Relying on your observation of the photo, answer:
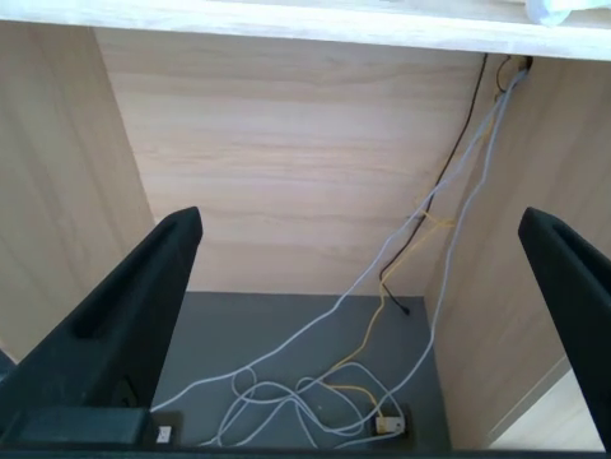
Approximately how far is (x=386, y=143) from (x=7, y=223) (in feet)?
2.160

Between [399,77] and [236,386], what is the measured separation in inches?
32.17

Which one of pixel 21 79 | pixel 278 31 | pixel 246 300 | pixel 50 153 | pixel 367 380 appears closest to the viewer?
pixel 278 31

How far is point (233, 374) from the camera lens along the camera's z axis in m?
1.085

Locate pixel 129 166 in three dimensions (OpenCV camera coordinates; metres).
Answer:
(-0.359, -0.127, 0.890)

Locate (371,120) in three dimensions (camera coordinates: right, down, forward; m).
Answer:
(0.132, -0.216, 0.841)

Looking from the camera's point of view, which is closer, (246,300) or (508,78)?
(508,78)

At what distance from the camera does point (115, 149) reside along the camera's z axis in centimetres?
83.3

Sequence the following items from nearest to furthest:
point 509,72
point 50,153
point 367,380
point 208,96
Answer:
point 50,153, point 509,72, point 208,96, point 367,380

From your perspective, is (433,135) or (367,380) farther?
(367,380)

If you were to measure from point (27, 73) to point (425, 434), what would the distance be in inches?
41.56

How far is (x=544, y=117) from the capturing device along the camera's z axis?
2.154ft

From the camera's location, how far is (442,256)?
3.571 feet

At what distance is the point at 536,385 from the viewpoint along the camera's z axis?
2.141 ft

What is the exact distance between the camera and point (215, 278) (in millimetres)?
1211

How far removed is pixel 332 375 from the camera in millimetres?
1082

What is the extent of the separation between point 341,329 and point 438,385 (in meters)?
0.291

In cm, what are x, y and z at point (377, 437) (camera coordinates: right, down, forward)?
(17.4, 50.4, 99.4)

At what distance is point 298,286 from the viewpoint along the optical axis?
1226mm

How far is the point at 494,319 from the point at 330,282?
1.677 feet

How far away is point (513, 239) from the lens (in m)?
0.744

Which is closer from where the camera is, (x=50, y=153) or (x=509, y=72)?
(x=50, y=153)

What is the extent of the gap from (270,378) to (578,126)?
871mm
